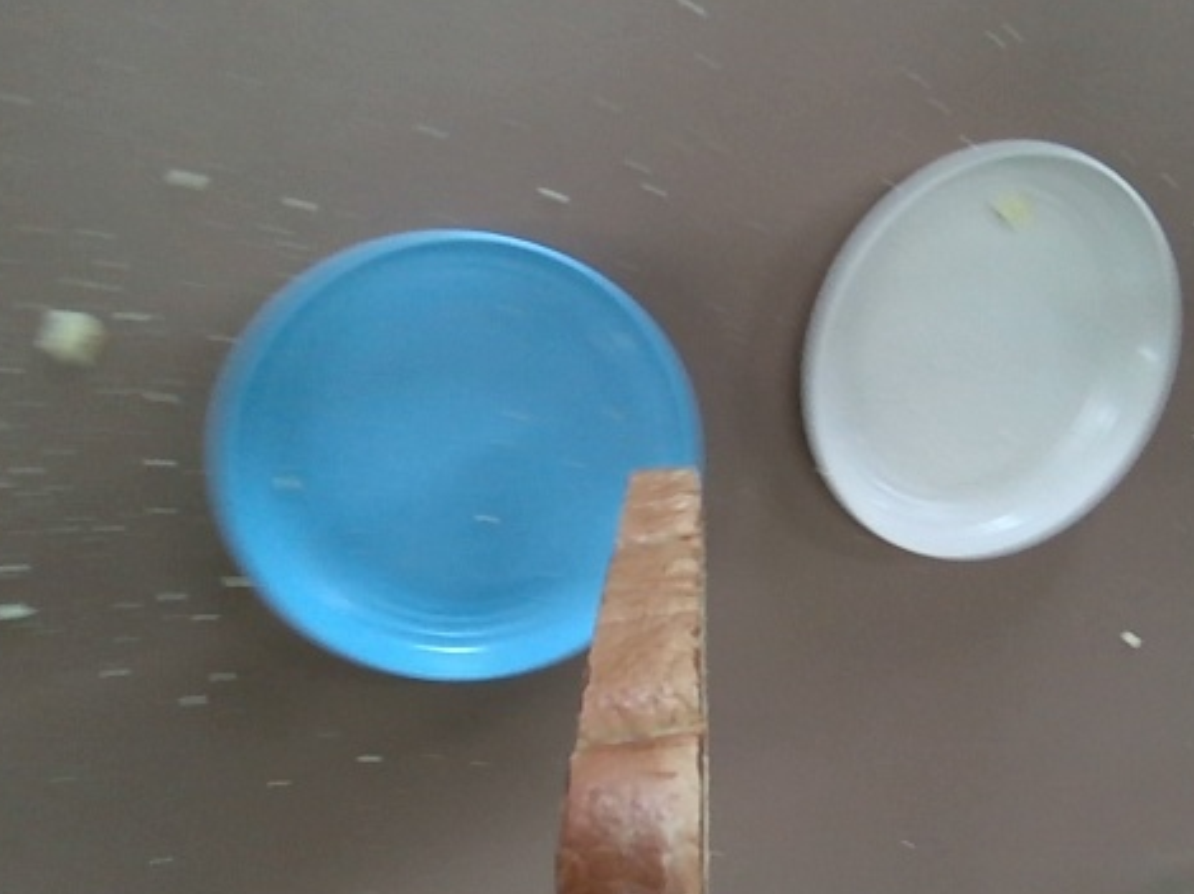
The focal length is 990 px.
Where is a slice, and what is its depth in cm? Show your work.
Position in the image: (633, 803)
Edge pixels: (565, 813), (704, 813)
Size in pixels = 704 - 565 = 139 px
Physical size: about 1.6 cm
Distance from the camera = focal length * physical size / size in pixels = 990 * 1.6 / 139 = 11.4 cm
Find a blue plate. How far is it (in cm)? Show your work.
Position in the image: (435, 415)
Edge pixels: (320, 641), (560, 254)
Size in pixels = sqrt((560 - 320)^2 + (641 - 254)^2) = 455 px
Physical size: about 19.4 cm
Distance from the camera = focal length * physical size / size in pixels = 990 * 19.4 / 455 = 42.2 cm
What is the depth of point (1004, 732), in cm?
59.8
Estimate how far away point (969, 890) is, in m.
0.64
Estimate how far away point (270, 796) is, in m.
0.48
